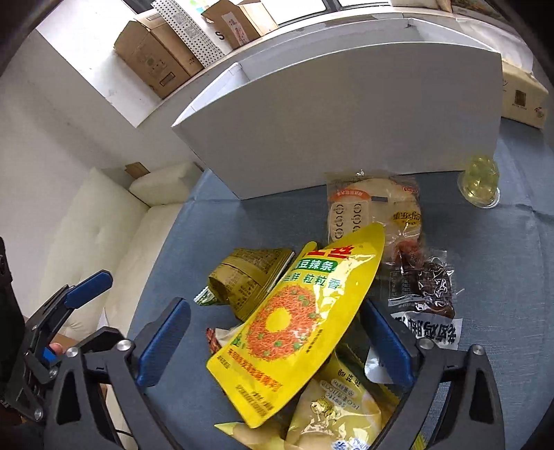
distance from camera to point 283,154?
Around 174 mm
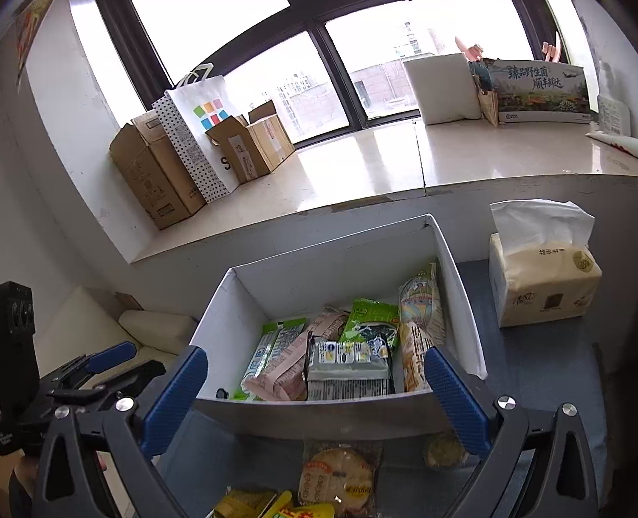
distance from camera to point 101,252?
Around 769 mm
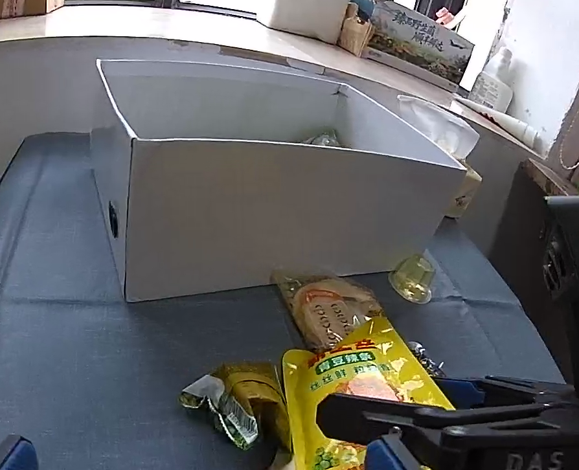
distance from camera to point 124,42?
Around 405 mm
